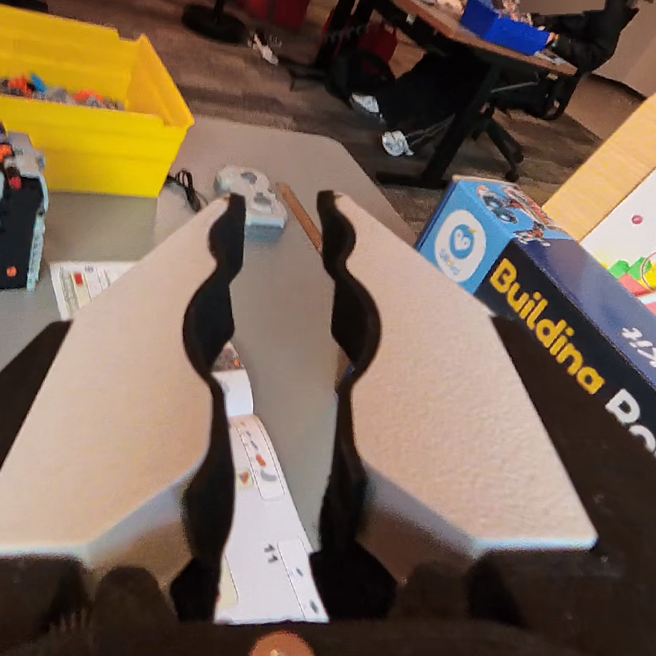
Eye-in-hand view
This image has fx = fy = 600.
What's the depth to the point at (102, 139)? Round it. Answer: 54 cm
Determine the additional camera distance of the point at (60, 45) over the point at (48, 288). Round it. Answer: 16 cm
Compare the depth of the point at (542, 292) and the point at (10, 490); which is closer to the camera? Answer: the point at (10, 490)
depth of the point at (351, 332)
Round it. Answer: 11 cm
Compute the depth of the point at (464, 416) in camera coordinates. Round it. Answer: 8 cm
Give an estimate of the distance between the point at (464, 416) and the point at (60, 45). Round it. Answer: 73 cm
